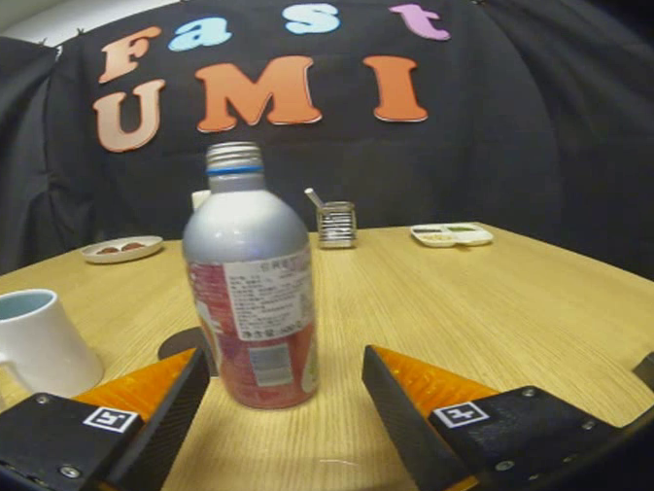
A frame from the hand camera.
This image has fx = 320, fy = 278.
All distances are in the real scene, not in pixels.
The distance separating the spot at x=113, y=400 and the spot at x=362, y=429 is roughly 0.132 meters.
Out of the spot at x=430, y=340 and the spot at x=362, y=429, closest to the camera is the spot at x=362, y=429.
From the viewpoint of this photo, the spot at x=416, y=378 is 0.116 meters away.
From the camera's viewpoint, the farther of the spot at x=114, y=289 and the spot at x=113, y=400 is the spot at x=114, y=289.
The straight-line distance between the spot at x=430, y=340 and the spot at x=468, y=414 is 0.186 meters.
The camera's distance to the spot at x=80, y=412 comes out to 0.062 meters.
